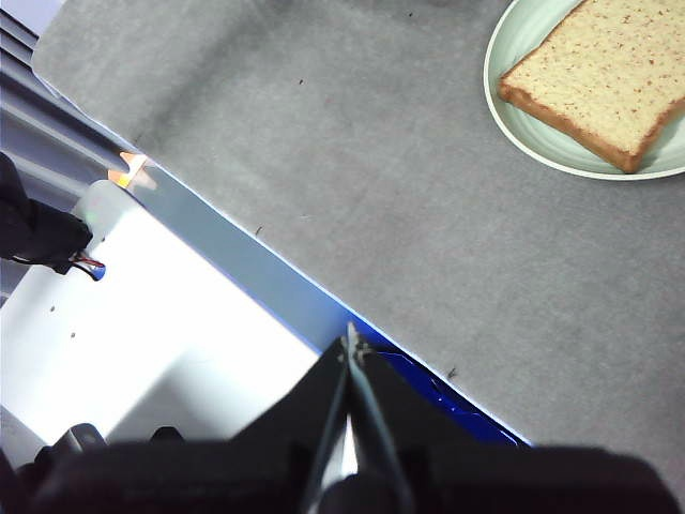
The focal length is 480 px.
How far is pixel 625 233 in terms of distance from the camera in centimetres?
32.2

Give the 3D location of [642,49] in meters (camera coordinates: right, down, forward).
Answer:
(0.200, -0.141, 0.332)

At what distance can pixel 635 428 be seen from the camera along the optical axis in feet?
0.947

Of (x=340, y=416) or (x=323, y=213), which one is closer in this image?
(x=340, y=416)

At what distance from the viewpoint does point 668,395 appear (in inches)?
11.29

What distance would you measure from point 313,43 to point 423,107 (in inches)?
5.96

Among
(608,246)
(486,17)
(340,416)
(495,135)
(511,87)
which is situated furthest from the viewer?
(486,17)

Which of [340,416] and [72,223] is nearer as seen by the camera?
[340,416]

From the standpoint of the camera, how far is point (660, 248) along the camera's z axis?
31.1 centimetres

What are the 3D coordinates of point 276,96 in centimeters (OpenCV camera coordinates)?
(-7.4, -15.9, 48.4)

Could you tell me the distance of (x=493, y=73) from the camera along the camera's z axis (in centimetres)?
37.0

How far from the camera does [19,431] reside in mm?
493

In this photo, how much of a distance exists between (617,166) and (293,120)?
0.282 metres

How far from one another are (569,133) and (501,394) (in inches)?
7.37

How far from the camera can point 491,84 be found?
14.46 inches

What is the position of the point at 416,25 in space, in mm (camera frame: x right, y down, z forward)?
(60, -209, 440)

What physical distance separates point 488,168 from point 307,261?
16.6cm

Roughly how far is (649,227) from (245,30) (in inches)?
17.36

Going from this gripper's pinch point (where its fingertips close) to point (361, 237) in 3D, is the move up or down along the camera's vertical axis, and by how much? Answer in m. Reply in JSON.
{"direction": "up", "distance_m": 0.041}

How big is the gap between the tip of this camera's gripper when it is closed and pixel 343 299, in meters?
0.257

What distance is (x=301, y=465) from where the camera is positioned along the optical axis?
0.064 meters

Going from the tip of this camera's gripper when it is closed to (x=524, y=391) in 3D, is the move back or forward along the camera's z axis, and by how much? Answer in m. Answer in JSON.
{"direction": "forward", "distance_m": 0.185}

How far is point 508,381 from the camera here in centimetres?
32.4

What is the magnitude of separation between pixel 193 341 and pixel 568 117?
0.356 meters

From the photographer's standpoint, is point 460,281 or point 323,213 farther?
point 323,213

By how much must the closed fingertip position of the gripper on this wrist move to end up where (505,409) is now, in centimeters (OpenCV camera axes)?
(10.2, 7.6, 18.6)

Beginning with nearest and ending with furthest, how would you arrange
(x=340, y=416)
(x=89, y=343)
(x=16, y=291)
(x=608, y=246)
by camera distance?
1. (x=340, y=416)
2. (x=608, y=246)
3. (x=89, y=343)
4. (x=16, y=291)
